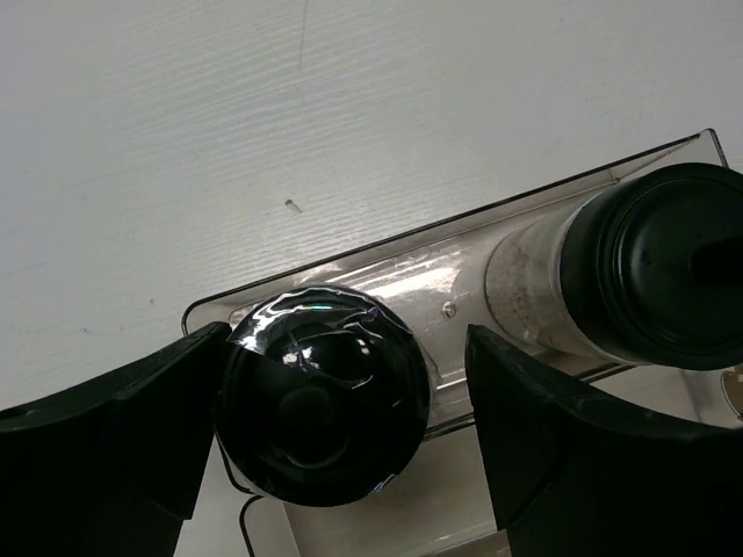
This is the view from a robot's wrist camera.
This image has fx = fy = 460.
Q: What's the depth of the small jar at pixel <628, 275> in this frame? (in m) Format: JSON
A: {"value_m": 0.130}
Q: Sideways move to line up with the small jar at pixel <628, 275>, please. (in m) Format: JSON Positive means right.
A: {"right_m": 0.082}
